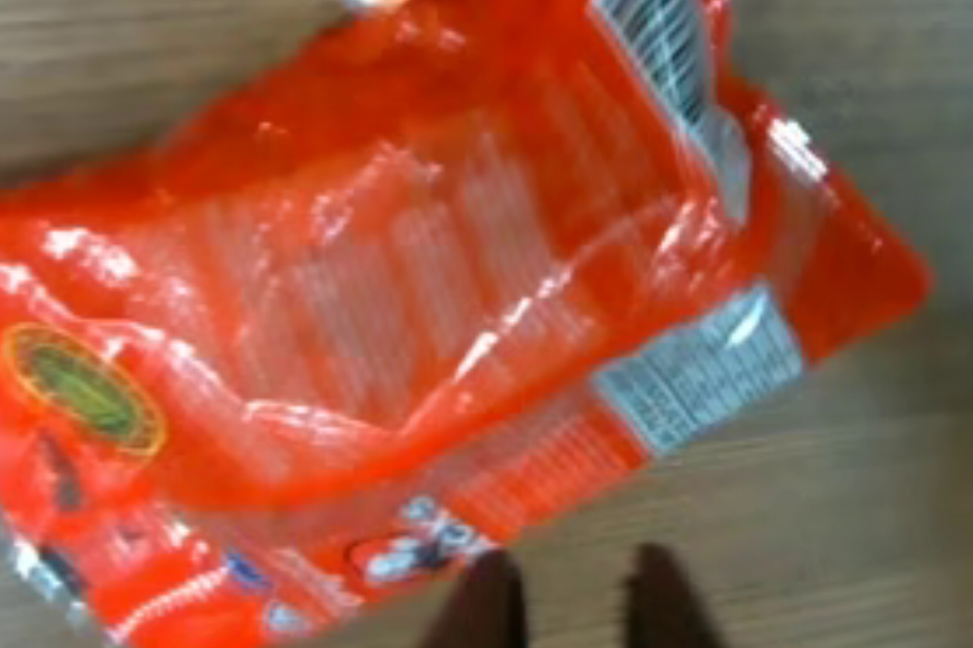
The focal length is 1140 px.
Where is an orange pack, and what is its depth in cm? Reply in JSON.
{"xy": [302, 345], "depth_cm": 16.7}
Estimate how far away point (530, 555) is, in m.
0.241
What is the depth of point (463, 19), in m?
0.173
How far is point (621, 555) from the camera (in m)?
0.247
